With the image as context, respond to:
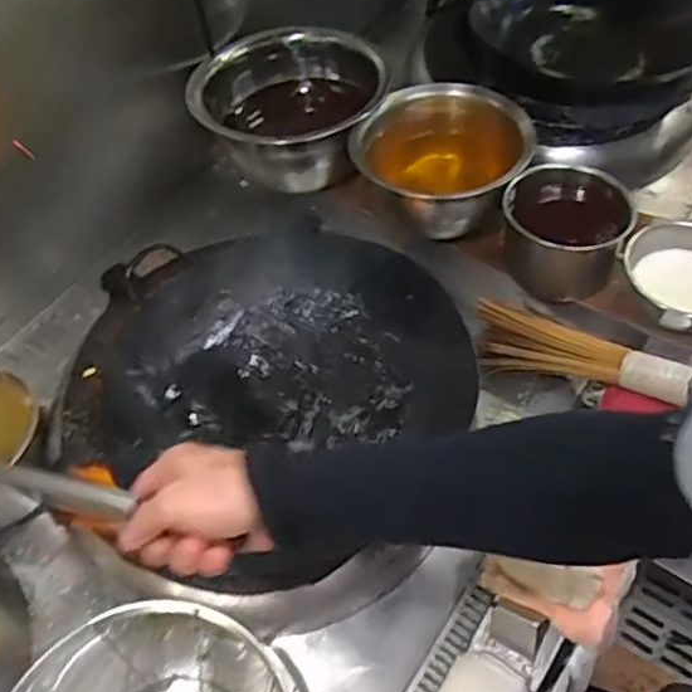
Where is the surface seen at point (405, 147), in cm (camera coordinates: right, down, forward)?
(9.2, -30.6, 107.5)

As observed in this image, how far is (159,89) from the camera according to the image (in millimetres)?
1217

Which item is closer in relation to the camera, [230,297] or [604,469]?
[604,469]

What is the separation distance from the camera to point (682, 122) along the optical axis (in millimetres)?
1076

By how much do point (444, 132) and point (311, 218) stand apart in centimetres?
25.2

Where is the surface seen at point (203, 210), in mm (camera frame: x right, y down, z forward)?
(-249, -237, 1244)

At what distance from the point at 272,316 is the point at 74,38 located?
1.938ft

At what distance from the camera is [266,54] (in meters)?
1.15

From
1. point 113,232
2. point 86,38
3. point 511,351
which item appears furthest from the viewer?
point 113,232

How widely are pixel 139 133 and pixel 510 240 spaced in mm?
669

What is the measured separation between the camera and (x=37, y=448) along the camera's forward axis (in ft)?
2.99

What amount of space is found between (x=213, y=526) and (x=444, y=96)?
794 mm

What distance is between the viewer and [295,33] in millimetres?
1165

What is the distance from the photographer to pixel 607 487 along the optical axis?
1.488 feet

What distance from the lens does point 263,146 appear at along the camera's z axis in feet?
3.46

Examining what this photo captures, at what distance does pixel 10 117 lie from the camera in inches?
45.78

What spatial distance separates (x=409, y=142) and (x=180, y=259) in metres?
0.40

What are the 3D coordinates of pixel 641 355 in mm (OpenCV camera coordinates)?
(356, 11, 836)

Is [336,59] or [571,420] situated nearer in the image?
[571,420]

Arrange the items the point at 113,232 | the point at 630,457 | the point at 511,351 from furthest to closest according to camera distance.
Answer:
the point at 113,232 → the point at 511,351 → the point at 630,457

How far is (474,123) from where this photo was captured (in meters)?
1.06

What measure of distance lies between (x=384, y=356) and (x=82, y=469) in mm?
366

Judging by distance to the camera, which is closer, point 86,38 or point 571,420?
point 571,420
